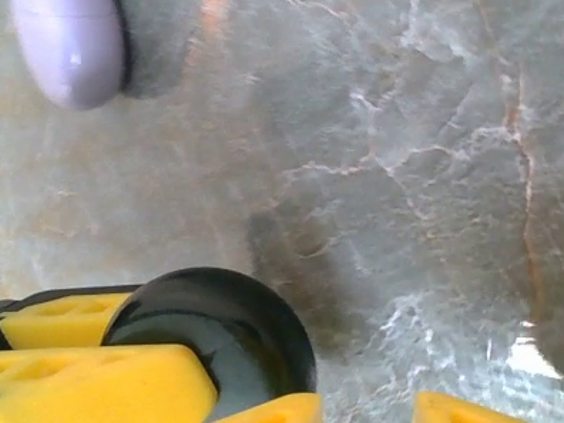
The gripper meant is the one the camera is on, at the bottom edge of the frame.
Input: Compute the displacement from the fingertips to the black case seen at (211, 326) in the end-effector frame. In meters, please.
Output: left 0.032 m / up 0.000 m / forward 0.023 m
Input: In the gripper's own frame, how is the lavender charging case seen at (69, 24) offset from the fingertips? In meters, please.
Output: left 0.084 m / up 0.051 m / forward 0.095 m
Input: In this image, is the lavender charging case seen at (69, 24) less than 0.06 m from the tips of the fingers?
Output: no
